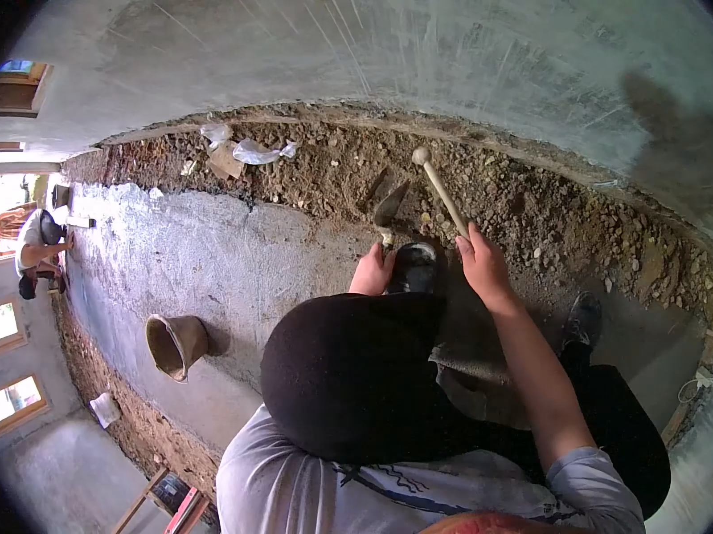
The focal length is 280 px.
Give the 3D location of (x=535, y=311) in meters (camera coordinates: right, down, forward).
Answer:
(0.474, 0.119, 0.614)

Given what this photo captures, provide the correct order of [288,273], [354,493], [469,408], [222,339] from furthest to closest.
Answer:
[222,339]
[288,273]
[469,408]
[354,493]

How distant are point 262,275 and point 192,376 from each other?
62.7 cm

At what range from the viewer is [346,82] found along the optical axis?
42.3 cm

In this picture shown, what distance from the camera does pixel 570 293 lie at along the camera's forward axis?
58.1cm

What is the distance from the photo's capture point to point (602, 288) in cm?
55.5

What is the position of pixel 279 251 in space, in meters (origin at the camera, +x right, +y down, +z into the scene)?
(-0.220, -0.044, 0.769)

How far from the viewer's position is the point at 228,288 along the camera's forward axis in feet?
2.756

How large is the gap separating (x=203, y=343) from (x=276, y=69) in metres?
0.890

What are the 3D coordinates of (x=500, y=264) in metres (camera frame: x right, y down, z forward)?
(0.252, -0.004, 0.436)

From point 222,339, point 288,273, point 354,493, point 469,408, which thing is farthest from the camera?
point 222,339

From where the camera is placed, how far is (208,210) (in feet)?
2.721

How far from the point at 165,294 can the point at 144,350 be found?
42.3 cm

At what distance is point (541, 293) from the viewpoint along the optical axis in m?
0.606

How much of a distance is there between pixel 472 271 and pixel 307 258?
0.449 meters

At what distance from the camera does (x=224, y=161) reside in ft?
2.571

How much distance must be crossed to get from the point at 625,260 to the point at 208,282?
4.447ft

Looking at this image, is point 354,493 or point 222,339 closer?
point 354,493

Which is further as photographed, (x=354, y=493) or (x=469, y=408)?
(x=469, y=408)

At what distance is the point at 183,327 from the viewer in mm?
751

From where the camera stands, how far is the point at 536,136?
41.8cm

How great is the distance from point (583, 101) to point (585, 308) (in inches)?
22.86

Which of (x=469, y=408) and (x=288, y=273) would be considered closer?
(x=469, y=408)
